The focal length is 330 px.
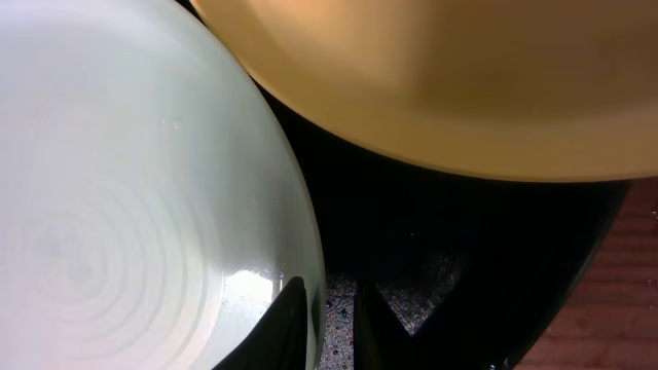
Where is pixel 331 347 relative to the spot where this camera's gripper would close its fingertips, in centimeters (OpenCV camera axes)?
(0.2, 2.1, 1.8)

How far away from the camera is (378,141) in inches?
3.51

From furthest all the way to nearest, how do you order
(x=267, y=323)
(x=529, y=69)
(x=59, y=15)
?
(x=59, y=15), (x=529, y=69), (x=267, y=323)

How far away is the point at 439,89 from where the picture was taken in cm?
9.1

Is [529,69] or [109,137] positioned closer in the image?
[529,69]

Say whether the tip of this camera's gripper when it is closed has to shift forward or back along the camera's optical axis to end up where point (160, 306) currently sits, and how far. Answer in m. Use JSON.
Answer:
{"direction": "forward", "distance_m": 0.022}

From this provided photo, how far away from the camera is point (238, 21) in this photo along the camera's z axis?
0.303 ft

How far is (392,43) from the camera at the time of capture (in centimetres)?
9.2

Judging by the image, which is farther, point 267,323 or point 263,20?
point 263,20

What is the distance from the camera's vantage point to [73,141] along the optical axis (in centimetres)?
11.5

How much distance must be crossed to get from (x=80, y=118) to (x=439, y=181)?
12.2cm

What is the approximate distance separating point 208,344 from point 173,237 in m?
0.040

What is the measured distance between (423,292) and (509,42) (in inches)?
3.00

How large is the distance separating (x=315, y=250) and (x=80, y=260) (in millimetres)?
86

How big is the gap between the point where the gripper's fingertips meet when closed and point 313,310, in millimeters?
9

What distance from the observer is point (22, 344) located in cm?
12.3

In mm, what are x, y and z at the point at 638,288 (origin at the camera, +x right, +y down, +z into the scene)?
(93, 31, 99)

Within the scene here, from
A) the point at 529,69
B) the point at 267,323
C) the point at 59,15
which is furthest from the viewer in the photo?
the point at 59,15

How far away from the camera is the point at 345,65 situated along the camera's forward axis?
0.092 m

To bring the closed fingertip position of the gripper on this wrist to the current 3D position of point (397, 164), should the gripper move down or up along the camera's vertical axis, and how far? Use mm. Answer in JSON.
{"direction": "up", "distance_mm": 41}

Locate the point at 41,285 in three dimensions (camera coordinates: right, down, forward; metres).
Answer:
(-0.104, 0.037, 0.121)

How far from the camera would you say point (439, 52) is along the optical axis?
9.1 cm

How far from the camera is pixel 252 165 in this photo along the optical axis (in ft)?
0.352

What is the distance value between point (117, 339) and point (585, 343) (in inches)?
6.25

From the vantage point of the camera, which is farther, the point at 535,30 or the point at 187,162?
the point at 187,162

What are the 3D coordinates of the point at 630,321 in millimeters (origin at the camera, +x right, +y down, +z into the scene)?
(92, 42, 100)
